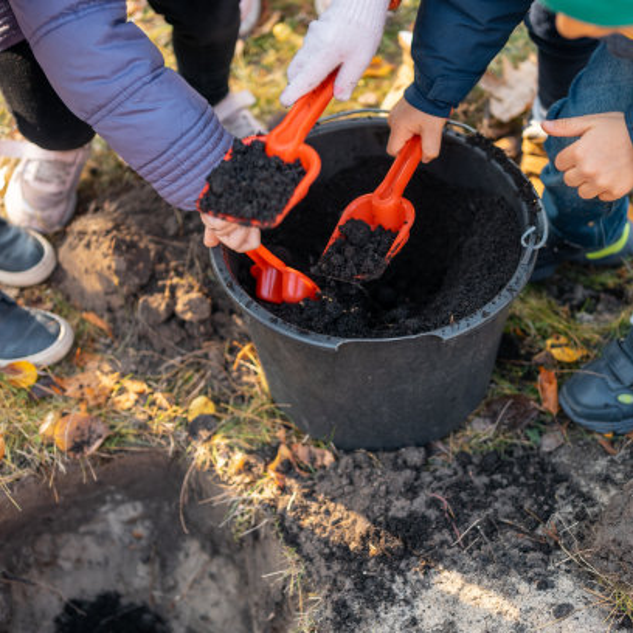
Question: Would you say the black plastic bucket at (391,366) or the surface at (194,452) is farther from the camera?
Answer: surface at (194,452)

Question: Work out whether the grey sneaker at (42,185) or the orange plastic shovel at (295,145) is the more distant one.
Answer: grey sneaker

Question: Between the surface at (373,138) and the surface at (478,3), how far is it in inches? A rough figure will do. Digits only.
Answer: 8

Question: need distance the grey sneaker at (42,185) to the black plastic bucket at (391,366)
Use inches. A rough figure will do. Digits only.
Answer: 20

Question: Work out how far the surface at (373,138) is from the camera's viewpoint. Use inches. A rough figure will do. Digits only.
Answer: 37

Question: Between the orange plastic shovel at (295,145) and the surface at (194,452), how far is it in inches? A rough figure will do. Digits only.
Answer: 14

